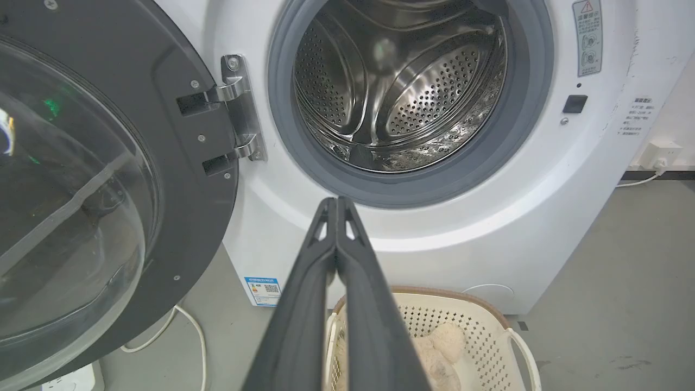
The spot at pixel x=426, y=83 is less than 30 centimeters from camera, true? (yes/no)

no

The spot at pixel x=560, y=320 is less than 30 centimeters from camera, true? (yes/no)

no

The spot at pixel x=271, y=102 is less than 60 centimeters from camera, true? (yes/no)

yes

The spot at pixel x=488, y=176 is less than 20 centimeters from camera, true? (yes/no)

no

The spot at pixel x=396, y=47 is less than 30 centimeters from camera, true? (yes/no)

no

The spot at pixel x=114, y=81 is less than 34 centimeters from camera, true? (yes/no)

yes

